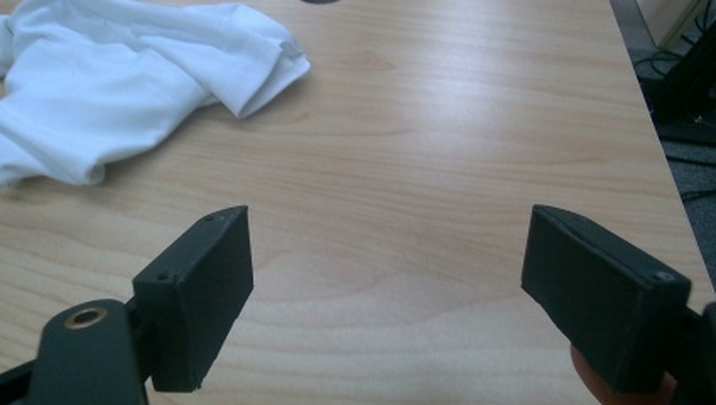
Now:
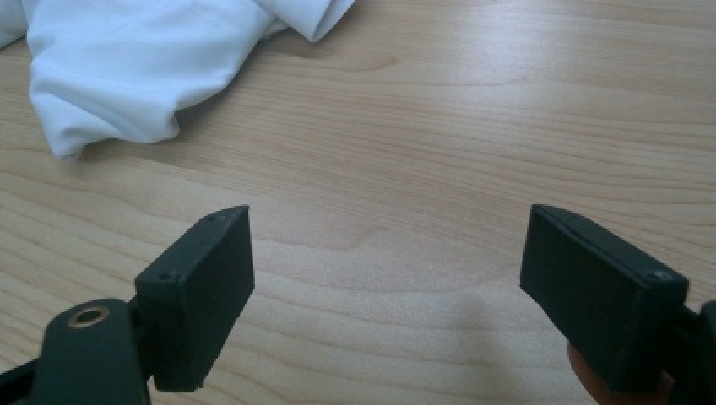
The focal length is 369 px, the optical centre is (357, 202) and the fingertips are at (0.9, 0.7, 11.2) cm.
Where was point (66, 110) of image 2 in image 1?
[9, 149]
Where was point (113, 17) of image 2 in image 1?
[68, 80]
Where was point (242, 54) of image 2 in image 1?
[175, 120]
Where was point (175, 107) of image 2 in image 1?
[104, 159]
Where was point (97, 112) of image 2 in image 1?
[34, 154]
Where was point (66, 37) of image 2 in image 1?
[25, 90]
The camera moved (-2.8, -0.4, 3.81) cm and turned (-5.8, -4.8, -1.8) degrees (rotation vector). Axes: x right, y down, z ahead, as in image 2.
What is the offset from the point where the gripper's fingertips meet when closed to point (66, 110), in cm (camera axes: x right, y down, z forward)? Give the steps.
Match in image 1: (9, 149)
Lens distortion: small
With the camera's turn undone = (9, 149) rotated by (5.8, 4.8, 1.8) degrees = (59, 105)
Parallax in x = 59 - 66 = -7 px, too small to triangulate
Depth ≈ 16.1 cm
Right of the camera ≈ -12.9 cm
Down from the camera ≈ -4.1 cm
From the fingertips = (right, down, depth) - fingertips = (-12.9, -4.1, 16.1) - (0.9, 0.7, 11.2) = (-13.8, -4.8, 4.9) cm
If I closed now, would that point be between the fingertips? no
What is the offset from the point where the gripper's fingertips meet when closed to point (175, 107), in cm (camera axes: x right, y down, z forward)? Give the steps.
Match in image 1: (104, 159)
Lens distortion: too large to triangulate
Depth ≈ 16.3 cm
Right of the camera = (x - centre x) · depth / focal length = (175 - 357) · 16.3 / 369 = -8.0 cm
Down from the camera = (y - centre y) · depth / focal length = (107 - 202) · 16.3 / 369 = -4.2 cm
From the fingertips = (right, down, depth) - fingertips = (-8.0, -4.2, 16.3) - (0.9, 0.7, 11.2) = (-8.9, -4.9, 5.1) cm
If I closed now, would that point be between the fingertips? no
